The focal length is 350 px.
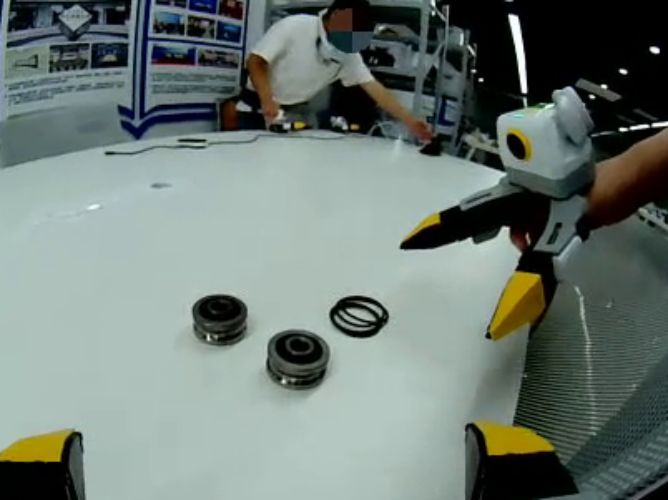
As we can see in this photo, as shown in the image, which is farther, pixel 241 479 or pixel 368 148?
pixel 368 148

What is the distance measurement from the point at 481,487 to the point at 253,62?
1663mm

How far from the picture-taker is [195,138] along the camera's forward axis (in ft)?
3.406

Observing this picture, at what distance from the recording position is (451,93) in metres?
3.318

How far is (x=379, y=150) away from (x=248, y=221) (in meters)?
0.982

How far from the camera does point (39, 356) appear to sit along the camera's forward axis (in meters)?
0.177

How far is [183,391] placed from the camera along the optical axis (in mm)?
192

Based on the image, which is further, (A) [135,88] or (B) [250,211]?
(A) [135,88]

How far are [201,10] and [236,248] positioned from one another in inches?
103.88

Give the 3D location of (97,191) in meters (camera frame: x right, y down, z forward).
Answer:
(-0.409, -0.110, 0.511)

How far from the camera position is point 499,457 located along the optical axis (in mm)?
84

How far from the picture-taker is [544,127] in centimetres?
21.4

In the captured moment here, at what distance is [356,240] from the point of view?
1.508 ft

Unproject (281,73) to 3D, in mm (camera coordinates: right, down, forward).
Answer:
(-210, -816, 1470)

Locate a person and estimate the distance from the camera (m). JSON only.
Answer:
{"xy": [303, 53], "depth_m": 1.433}

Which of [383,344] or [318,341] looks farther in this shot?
[383,344]

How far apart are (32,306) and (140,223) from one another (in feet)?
0.677

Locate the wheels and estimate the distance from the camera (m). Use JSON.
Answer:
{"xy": [220, 318], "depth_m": 0.238}

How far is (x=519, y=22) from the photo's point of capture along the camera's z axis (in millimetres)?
3762
